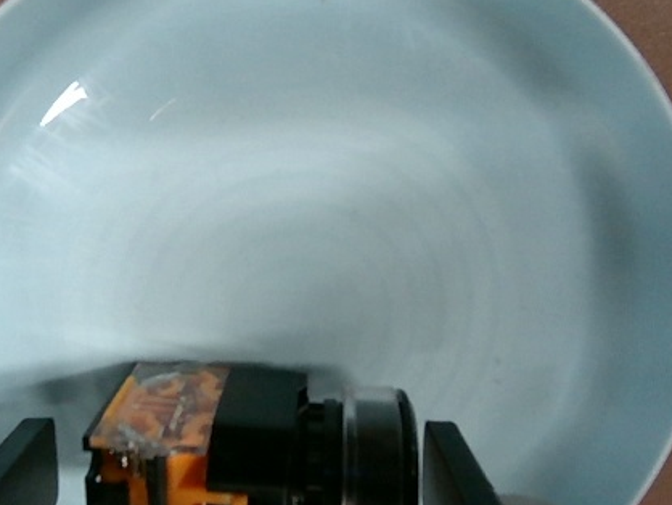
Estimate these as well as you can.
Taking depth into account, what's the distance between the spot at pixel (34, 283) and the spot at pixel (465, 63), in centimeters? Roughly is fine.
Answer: 11 centimeters
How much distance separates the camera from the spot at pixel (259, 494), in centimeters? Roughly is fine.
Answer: 12 centimeters
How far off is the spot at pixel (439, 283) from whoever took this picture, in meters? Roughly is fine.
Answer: 0.15 meters
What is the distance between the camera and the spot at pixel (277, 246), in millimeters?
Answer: 142 millimeters
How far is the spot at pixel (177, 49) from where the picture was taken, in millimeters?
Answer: 124 millimeters
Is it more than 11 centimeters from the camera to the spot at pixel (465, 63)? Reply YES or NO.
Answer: YES
